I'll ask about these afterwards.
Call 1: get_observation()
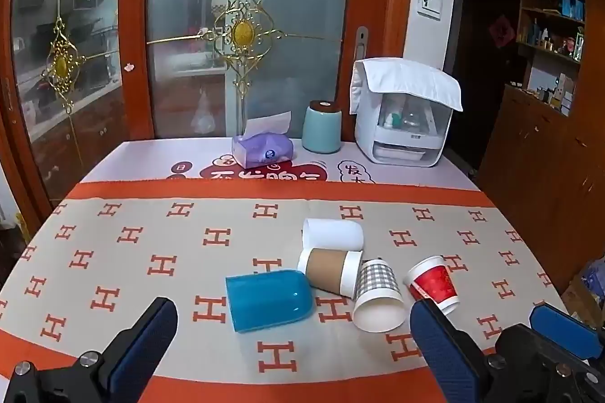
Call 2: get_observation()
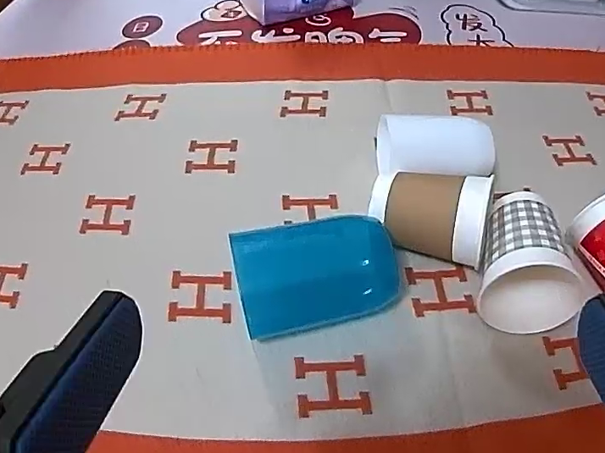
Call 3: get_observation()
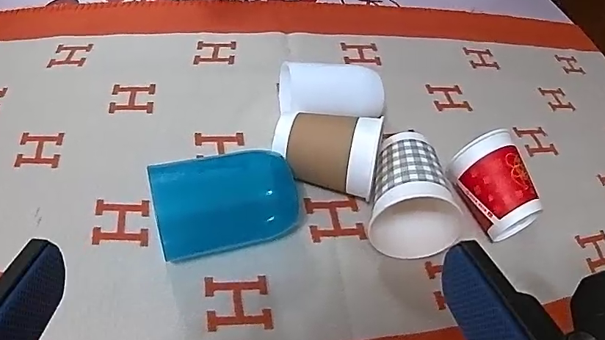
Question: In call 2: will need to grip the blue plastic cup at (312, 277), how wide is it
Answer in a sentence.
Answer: A gripper closing on the blue plastic cup at (312, 277) needs an opening of about 7.0 centimetres.

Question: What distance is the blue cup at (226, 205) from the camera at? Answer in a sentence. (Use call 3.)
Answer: The z-distance from the camera to the blue cup at (226, 205) is 30.8 centimetres.

